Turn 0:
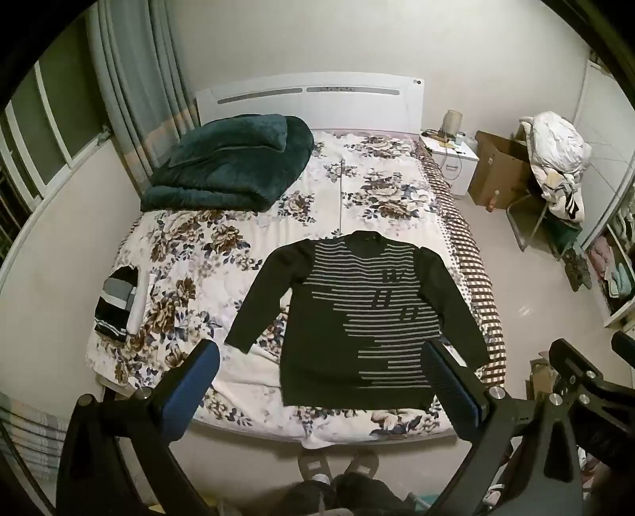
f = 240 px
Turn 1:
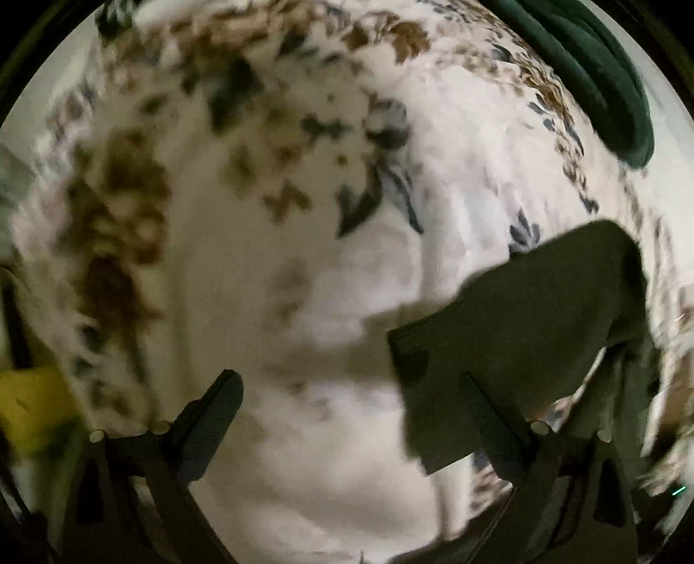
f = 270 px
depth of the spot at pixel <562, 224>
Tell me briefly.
I'd estimate 16.6 centimetres.
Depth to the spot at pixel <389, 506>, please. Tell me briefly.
Approximately 12.7 centimetres.
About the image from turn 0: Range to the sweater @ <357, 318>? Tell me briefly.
It's roughly 73.2 centimetres from the lens.
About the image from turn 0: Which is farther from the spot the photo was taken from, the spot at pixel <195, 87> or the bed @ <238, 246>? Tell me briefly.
The spot at pixel <195, 87> is farther.
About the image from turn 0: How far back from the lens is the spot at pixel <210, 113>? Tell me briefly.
157.9 centimetres.
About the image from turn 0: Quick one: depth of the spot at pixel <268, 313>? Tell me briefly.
Around 75.7 centimetres.
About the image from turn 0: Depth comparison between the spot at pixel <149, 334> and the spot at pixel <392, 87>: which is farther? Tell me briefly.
The spot at pixel <392, 87> sits farther back.
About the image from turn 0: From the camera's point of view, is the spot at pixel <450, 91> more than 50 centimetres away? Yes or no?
yes
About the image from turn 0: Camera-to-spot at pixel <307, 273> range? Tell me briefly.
83.8 centimetres, roughly.
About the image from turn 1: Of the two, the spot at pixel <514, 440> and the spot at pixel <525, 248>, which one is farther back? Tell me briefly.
The spot at pixel <525, 248> is further away.
